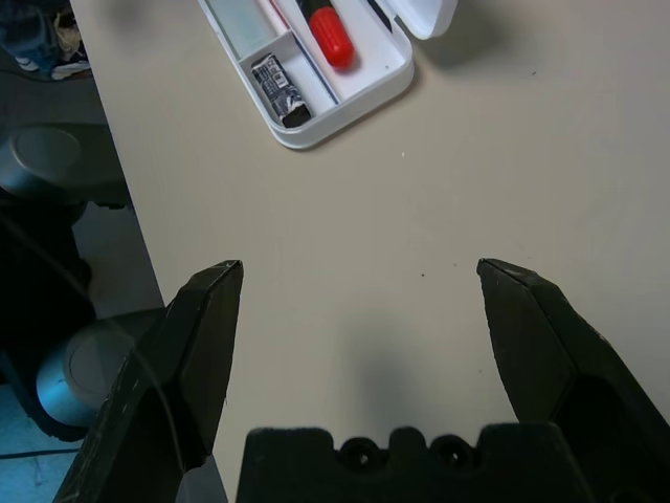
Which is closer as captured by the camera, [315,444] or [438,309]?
[315,444]

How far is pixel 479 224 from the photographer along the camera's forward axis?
19.6cm

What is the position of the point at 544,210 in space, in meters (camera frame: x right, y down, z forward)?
(0.101, -0.019, 0.191)

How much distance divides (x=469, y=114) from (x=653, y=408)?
17.3 cm

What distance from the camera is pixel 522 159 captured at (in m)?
0.199

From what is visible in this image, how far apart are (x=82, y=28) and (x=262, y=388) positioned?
27.9cm

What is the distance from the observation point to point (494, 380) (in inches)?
6.98

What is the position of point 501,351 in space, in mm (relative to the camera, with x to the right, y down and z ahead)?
(45, 26, 107)

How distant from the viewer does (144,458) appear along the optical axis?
0.231ft

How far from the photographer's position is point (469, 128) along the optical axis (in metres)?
0.209

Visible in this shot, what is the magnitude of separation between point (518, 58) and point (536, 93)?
2.4 centimetres

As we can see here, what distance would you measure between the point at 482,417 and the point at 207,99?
0.748 ft

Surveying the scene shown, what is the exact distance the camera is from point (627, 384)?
7.3 centimetres

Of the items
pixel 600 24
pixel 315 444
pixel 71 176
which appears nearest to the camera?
pixel 315 444

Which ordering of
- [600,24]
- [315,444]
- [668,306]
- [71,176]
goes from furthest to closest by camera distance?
[71,176] → [600,24] → [668,306] → [315,444]

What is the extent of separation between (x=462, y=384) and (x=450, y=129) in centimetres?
12.5

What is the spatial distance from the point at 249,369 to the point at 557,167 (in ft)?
0.579

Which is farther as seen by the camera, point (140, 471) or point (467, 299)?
point (467, 299)

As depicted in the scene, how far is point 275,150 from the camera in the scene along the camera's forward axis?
23.1 cm

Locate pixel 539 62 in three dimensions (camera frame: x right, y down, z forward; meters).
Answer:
(0.109, -0.097, 0.210)

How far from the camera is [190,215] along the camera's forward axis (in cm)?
23.1

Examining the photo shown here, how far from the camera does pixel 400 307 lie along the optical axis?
7.63 inches
